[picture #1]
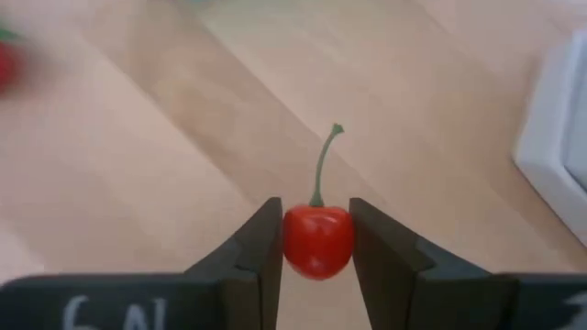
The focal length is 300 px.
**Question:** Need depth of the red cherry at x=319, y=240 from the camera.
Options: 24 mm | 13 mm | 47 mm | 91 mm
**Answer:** 91 mm

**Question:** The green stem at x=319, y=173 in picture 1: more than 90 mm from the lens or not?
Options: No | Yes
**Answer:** Yes

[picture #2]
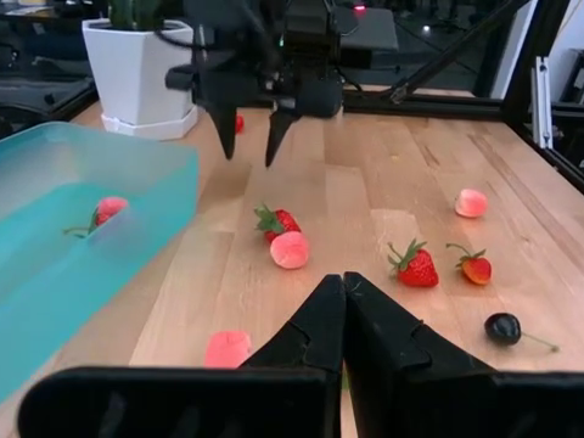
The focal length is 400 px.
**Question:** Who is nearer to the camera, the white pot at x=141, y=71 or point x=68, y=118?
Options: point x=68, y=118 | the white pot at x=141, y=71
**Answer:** the white pot at x=141, y=71

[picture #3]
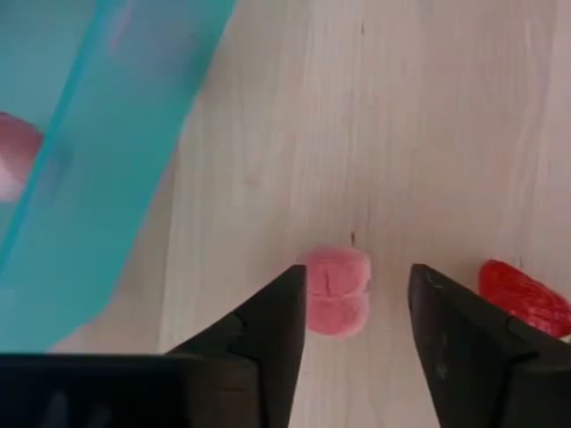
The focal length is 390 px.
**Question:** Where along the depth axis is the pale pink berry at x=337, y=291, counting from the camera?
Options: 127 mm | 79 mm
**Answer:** 127 mm

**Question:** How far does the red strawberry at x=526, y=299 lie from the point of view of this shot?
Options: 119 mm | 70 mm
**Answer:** 119 mm

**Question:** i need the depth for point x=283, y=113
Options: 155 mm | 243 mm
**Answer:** 155 mm

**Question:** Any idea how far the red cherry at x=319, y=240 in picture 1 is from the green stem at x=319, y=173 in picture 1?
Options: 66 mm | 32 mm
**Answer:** 66 mm

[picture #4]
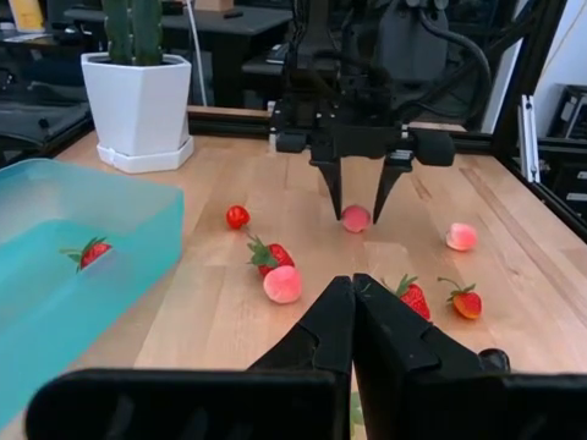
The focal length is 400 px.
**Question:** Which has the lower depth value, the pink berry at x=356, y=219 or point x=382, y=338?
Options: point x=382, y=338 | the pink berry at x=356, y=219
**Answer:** point x=382, y=338

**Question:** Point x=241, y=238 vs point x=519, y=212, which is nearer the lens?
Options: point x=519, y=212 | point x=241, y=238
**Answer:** point x=241, y=238

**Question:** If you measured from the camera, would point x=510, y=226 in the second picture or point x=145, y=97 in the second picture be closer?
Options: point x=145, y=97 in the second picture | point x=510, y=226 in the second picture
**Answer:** point x=510, y=226 in the second picture

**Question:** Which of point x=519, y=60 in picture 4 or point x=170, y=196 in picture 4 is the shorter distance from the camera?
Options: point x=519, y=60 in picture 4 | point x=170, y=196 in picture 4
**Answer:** point x=170, y=196 in picture 4

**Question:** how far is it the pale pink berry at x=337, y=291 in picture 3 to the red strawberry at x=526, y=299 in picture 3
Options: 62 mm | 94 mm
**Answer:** 62 mm

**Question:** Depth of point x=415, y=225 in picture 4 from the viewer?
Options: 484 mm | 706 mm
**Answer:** 484 mm

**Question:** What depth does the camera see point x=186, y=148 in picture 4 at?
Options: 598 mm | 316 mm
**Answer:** 598 mm

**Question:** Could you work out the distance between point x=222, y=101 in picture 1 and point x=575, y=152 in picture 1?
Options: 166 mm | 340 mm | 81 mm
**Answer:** 166 mm

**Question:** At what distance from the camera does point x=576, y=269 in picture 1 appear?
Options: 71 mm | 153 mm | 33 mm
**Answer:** 153 mm

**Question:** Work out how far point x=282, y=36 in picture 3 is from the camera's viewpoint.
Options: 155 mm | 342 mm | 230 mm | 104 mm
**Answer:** 155 mm

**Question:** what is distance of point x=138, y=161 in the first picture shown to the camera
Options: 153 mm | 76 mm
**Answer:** 153 mm

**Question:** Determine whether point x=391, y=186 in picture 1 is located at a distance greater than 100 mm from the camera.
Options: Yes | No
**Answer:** Yes

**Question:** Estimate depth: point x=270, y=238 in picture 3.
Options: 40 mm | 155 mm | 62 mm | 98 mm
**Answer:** 155 mm

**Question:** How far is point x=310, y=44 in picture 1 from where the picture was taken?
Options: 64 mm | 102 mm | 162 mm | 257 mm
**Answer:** 162 mm

